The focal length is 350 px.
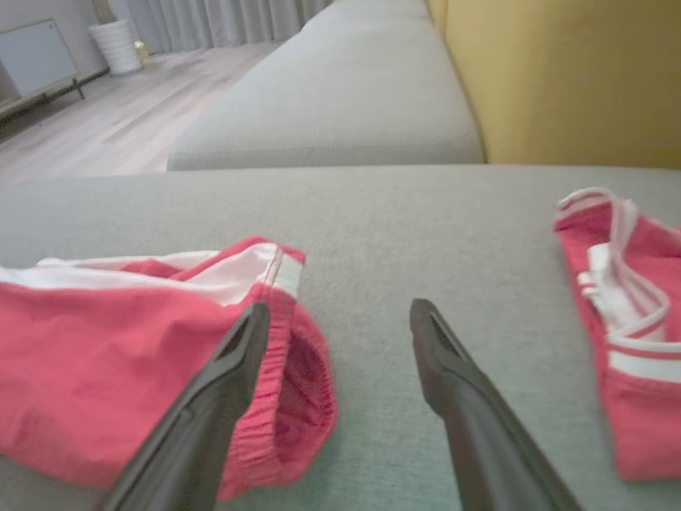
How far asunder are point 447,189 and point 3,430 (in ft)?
1.197

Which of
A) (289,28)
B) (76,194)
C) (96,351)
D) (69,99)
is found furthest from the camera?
(289,28)

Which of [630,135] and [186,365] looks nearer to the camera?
[186,365]

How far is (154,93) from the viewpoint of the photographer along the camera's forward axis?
2.364m

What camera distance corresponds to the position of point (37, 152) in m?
1.743

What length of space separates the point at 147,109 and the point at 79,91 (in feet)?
2.819

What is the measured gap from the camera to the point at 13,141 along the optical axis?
1.930 metres

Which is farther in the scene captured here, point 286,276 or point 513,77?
point 513,77

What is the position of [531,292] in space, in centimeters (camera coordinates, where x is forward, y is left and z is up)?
(23.0, -12.6, -2.5)

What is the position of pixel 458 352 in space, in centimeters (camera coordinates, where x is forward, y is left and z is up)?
(8.4, -2.9, -2.4)

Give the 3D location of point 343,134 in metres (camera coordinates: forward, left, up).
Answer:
(0.575, -0.005, 0.193)

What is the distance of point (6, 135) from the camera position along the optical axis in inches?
80.72

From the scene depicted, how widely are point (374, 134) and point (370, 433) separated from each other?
1.597ft

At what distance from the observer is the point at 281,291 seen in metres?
0.160

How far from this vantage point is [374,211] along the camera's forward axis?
0.321 metres

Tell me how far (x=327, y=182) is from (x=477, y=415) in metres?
0.335

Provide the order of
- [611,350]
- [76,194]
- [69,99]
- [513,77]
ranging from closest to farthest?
[611,350] < [76,194] < [513,77] < [69,99]

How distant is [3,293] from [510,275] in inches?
14.14

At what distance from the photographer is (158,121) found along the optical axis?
1891 millimetres

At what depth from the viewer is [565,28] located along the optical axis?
1.320 ft

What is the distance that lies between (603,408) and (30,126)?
116.22 inches

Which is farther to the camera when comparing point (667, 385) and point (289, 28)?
point (289, 28)

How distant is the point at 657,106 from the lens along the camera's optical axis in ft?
1.359
